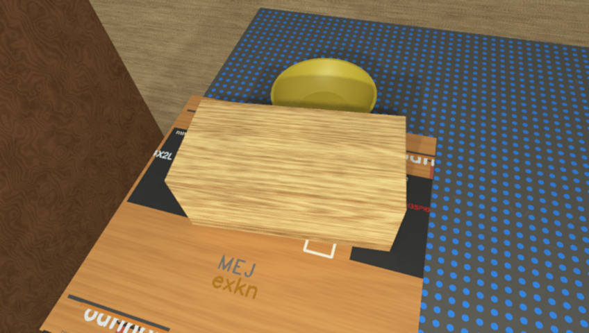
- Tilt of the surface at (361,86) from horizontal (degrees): 55 degrees
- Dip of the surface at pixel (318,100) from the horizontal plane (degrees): 0 degrees
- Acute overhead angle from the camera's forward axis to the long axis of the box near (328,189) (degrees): 75 degrees
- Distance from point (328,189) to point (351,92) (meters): 0.190 m
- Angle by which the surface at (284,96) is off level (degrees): 51 degrees
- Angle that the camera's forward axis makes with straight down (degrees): 36 degrees
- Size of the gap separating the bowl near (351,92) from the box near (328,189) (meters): 0.013 m
